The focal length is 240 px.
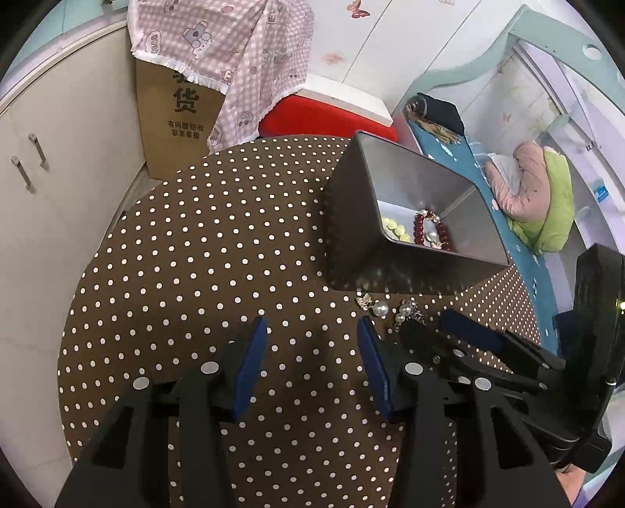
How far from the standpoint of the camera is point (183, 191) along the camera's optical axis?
163mm

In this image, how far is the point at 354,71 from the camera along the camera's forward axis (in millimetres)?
1088

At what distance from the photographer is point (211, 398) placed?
0.06 metres

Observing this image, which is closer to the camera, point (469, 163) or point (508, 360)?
point (508, 360)

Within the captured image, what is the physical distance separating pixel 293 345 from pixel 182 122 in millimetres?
913

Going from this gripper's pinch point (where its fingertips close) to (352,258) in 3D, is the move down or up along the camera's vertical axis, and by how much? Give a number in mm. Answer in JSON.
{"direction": "up", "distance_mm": 37}

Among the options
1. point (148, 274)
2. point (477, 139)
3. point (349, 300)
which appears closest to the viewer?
point (148, 274)

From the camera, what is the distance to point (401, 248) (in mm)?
119

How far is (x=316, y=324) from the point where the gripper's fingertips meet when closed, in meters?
0.03

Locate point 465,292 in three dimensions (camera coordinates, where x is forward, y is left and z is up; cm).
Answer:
(22.0, -16.2, -3.2)

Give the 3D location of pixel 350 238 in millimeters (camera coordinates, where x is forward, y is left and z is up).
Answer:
(145, -22, 15)

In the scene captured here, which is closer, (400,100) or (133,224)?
(133,224)

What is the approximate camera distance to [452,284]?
17.9 centimetres

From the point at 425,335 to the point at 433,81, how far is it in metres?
1.59

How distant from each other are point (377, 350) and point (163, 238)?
14.9 cm

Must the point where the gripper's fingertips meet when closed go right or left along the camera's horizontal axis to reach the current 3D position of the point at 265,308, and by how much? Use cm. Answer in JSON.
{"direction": "left", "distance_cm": 3.0}

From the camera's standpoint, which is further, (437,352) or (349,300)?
(349,300)

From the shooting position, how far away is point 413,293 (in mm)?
191

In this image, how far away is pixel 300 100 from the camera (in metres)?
0.98

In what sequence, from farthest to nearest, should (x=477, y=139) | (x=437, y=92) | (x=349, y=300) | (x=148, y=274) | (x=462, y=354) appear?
(x=477, y=139)
(x=437, y=92)
(x=349, y=300)
(x=148, y=274)
(x=462, y=354)

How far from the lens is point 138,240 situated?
0.443 ft

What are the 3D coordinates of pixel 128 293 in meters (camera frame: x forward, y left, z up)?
(0.119, 0.117, -0.020)

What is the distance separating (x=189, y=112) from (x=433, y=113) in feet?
3.95

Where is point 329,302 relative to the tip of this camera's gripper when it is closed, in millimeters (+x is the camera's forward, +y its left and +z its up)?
(34, -11, 7)

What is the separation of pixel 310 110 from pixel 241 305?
1.17m

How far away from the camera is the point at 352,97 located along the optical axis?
3.546 ft

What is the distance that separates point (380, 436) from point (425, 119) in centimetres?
143.7
